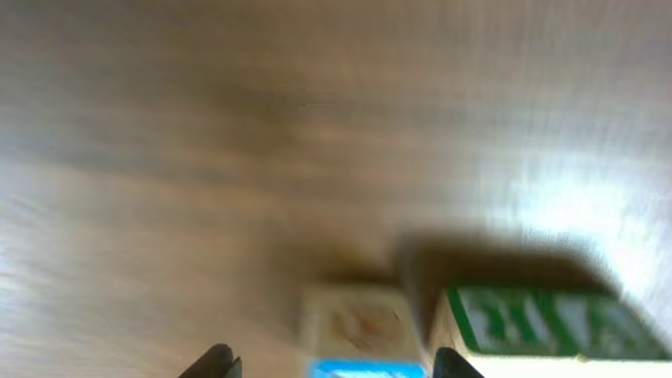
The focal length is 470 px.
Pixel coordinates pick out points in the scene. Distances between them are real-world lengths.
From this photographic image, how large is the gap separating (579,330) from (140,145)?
125 mm

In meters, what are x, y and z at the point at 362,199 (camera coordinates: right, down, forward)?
(0.007, 0.003, 0.125)

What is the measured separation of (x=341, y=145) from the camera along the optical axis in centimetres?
11.7

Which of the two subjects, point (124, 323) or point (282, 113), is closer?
point (282, 113)

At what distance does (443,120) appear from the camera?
0.379 ft

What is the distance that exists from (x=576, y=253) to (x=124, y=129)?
0.127 metres

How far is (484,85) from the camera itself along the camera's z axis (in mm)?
112

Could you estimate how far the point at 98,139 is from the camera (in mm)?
113

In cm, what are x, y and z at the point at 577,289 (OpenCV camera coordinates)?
(7.3, 3.1, 14.3)

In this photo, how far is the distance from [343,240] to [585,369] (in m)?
0.070

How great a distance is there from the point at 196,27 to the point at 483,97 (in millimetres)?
68

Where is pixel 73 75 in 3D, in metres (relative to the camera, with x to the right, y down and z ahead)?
(-0.059, -0.026, 0.106)

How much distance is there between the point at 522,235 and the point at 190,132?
0.093 m

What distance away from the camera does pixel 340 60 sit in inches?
4.24

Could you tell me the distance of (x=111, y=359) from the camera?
14.7 cm

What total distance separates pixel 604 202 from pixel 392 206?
58mm

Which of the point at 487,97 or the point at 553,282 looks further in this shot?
the point at 553,282

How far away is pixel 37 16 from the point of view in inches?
3.94

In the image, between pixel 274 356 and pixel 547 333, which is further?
pixel 274 356

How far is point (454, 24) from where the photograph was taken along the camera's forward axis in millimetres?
105

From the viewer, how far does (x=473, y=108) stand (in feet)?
0.375
